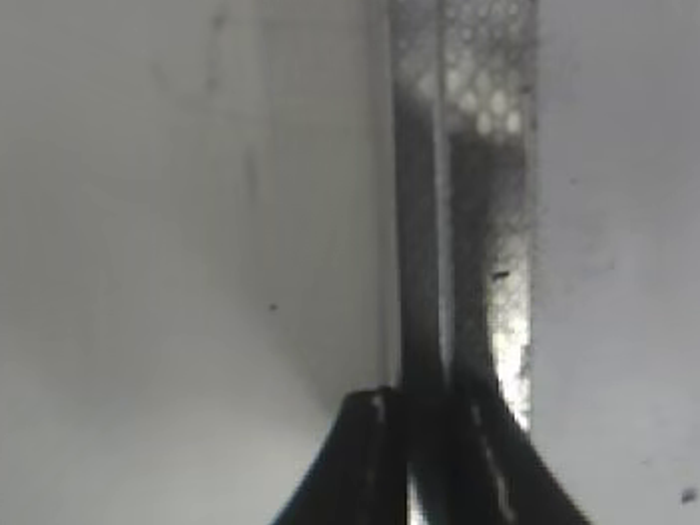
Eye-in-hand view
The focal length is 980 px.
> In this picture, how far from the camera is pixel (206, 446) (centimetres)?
around 12.6 cm
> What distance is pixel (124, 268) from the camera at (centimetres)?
around 11.6 cm
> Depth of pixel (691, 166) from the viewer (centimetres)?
around 11.4 cm
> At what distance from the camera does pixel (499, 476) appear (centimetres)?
around 9.6 cm
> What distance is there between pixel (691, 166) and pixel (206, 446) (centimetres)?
around 6.9 cm
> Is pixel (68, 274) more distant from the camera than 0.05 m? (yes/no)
yes
